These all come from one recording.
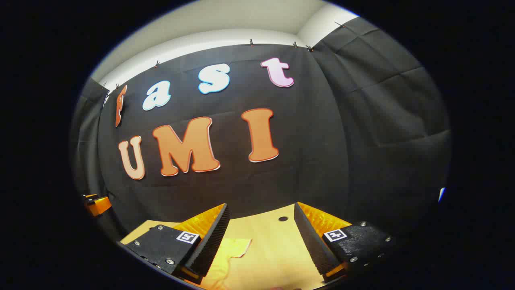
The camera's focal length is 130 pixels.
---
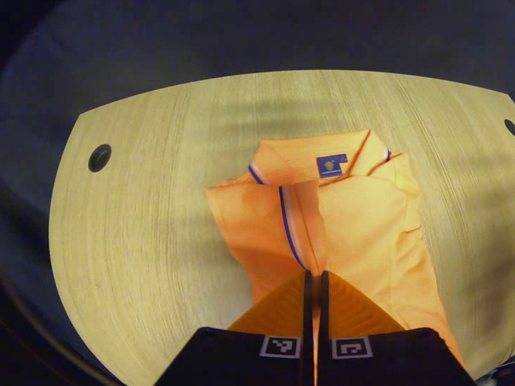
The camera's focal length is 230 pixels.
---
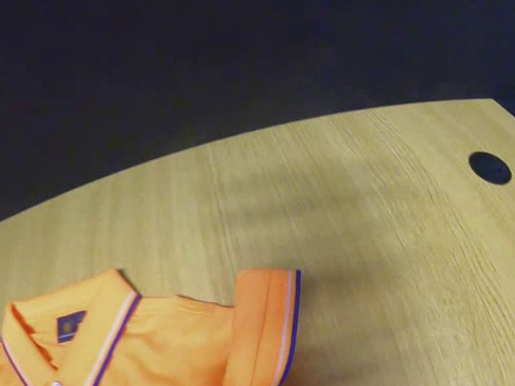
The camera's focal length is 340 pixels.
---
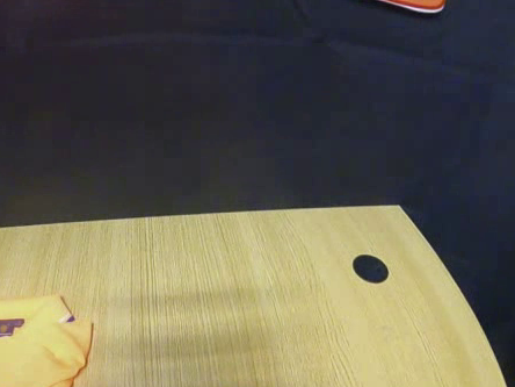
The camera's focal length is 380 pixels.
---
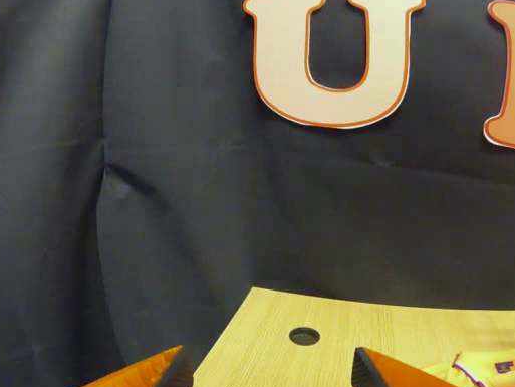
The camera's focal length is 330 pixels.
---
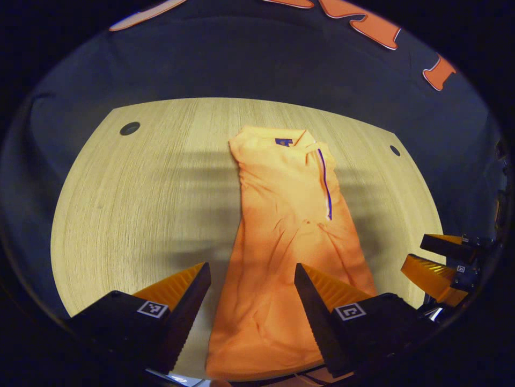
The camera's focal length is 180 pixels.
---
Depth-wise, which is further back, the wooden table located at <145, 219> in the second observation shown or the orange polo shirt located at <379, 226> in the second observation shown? It's the wooden table.
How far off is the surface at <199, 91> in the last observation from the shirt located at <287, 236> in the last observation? It's about 461 millimeters.
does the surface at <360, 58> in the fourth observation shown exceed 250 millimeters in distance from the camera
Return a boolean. True
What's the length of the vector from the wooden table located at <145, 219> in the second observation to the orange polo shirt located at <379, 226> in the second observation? Straight line: 301 millimeters.
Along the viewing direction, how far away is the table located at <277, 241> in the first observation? The camera is 392 millimeters from the table located at <277, 241> in the first observation.
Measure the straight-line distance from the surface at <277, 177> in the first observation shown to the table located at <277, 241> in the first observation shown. The distance is about 415 millimeters.
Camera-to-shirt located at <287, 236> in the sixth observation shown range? 250 millimeters, roughly.
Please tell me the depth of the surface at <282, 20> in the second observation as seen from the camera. The camera is 234 millimeters from the surface at <282, 20> in the second observation.
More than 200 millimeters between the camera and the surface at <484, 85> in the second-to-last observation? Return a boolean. True
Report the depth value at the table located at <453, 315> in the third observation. About 212 millimeters from the camera.
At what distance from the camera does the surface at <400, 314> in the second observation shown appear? Estimated at 187 millimeters.
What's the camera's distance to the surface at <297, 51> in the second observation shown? 301 millimeters from the camera.
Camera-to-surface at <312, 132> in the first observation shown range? I'd estimate 756 millimeters.
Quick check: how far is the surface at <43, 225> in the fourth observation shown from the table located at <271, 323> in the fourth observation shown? The distance is about 376 millimeters.
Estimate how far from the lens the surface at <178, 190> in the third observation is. 352 millimeters from the camera.
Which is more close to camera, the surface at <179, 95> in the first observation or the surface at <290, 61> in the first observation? It's the surface at <179, 95> in the first observation.
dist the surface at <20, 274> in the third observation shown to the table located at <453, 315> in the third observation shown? Straight line: 460 millimeters.
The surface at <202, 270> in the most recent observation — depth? Around 131 millimeters.
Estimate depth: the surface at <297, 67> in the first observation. Depth: 757 millimeters.
